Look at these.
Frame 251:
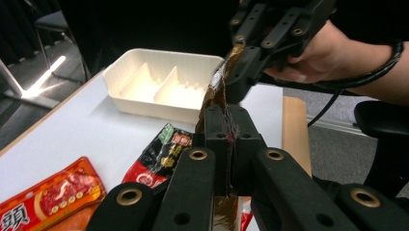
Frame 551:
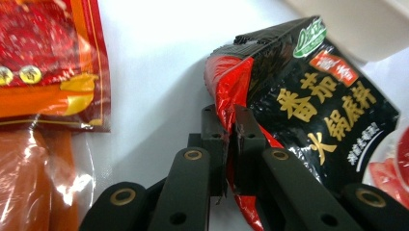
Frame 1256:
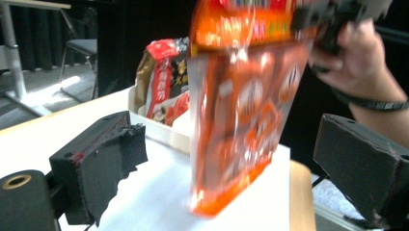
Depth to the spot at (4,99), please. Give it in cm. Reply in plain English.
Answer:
I'd estimate 152.1 centimeters.
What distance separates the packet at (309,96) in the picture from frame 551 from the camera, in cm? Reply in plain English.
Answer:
The packet at (309,96) in the picture from frame 551 sits about 13.1 centimeters away.
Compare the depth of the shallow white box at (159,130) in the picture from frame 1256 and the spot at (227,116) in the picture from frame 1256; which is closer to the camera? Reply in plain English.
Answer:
Pretty sure it's the spot at (227,116) in the picture from frame 1256.
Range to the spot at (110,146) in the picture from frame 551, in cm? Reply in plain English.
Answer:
Estimated at 10.7 centimeters.
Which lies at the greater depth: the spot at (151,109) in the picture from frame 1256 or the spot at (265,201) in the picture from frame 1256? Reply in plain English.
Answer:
the spot at (151,109) in the picture from frame 1256
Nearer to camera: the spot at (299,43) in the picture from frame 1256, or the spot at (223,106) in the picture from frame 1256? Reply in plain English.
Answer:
Going with the spot at (223,106) in the picture from frame 1256.
